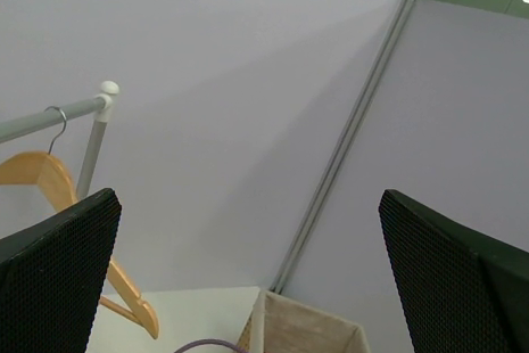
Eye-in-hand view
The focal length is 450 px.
Where does the rail near (2, 131) sit, left or right, with respect to the gripper? Tell me briefly.
Easy: left.
